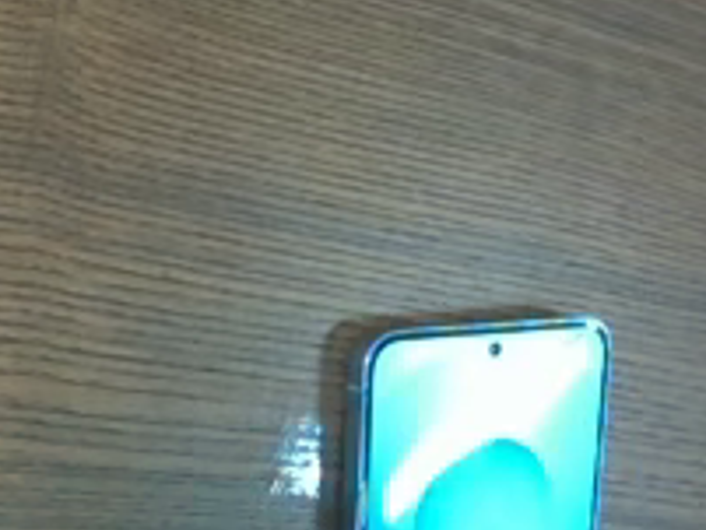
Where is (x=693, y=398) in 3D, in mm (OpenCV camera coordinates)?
(87, 36, 325)

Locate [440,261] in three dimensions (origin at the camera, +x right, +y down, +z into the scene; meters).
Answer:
(0.018, 0.000, 0.271)

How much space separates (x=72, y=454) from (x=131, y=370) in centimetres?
2.1

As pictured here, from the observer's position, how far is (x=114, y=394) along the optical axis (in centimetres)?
22.4

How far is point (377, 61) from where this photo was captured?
256 mm

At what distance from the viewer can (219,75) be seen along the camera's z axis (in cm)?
23.3

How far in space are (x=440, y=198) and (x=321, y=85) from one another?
40 mm

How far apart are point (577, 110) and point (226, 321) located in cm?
10.4

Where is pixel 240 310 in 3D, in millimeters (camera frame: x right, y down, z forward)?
(-24, 9, 240)

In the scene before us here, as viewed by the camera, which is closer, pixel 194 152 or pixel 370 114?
pixel 194 152

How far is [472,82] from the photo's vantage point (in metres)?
0.272

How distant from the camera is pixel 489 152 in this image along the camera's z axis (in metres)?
0.276

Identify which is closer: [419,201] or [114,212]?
[114,212]

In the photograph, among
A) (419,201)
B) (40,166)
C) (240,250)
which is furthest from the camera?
(419,201)

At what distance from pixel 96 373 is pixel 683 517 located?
178 mm

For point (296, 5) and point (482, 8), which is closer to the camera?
point (296, 5)

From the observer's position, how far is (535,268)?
11.32 inches

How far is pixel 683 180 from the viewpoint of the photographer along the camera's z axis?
31.5 centimetres

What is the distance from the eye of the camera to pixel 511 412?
27.4 centimetres

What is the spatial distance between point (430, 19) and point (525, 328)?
0.072 meters

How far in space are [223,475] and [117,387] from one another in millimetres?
32

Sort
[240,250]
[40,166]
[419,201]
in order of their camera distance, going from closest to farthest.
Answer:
[40,166]
[240,250]
[419,201]

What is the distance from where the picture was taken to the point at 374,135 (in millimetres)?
257
